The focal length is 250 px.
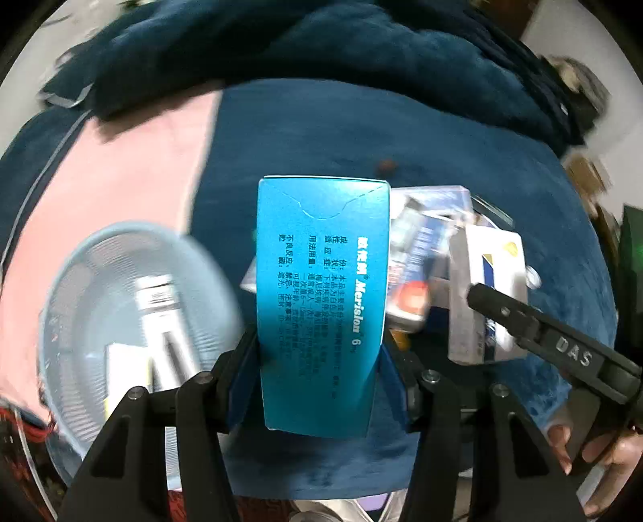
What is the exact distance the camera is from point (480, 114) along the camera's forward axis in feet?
1.416

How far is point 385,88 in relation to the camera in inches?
17.32

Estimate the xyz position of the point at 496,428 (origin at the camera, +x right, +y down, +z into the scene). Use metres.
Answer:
(0.055, 0.050, 0.050)

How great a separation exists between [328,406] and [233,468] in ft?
0.610

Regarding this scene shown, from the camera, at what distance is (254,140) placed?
34.8cm

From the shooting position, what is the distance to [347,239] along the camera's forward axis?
0.101 metres

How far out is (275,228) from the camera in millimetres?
104

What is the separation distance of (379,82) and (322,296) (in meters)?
0.549

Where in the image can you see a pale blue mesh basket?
(80,281)

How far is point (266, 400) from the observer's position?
0.365ft

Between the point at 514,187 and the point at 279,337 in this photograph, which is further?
the point at 514,187

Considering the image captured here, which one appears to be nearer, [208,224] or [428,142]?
[208,224]

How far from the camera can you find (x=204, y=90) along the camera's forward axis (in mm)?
393

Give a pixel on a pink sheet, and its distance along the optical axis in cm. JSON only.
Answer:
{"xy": [121, 169], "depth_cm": 30.3}

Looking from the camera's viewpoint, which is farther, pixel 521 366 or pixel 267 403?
pixel 521 366

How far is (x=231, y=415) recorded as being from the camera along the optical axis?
0.224 feet

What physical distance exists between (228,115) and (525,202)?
607mm

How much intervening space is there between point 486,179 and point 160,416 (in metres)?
0.530

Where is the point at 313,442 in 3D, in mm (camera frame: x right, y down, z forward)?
(-8, 173, 202)

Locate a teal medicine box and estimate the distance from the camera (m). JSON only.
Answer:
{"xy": [322, 289], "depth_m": 0.104}
